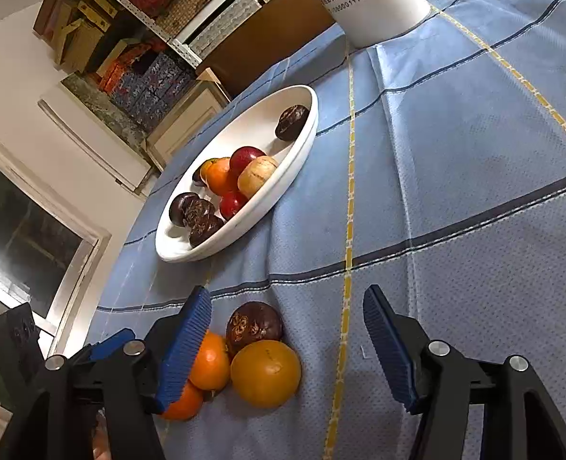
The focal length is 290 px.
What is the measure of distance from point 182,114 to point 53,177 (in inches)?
30.20

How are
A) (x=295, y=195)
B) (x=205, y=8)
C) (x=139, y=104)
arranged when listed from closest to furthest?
(x=295, y=195), (x=205, y=8), (x=139, y=104)

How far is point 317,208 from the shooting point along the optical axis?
0.226 m

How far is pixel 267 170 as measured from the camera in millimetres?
238

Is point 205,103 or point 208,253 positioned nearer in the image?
point 208,253

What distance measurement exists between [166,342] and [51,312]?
151.6cm

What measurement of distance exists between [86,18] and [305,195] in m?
1.720

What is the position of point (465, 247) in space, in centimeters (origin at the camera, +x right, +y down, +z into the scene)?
(8.9, 1.0, 12.3)

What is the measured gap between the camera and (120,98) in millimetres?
1425

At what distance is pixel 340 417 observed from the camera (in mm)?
118

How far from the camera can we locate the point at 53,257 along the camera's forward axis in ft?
4.583

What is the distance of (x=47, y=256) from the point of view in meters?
1.368

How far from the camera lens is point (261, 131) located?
15.25 inches

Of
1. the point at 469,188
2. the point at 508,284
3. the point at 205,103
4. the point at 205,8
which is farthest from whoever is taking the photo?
the point at 205,103

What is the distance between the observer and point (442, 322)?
0.371ft

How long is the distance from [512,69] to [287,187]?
0.213 meters

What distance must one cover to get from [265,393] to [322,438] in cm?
3.7

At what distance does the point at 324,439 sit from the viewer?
0.374 ft

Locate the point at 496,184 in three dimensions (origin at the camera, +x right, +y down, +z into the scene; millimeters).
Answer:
(113, -23, 124)

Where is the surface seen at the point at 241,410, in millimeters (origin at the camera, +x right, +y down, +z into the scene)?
(-26, 114, 158)

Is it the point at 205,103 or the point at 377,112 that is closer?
the point at 377,112

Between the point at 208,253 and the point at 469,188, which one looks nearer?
the point at 469,188

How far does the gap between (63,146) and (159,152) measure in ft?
1.894
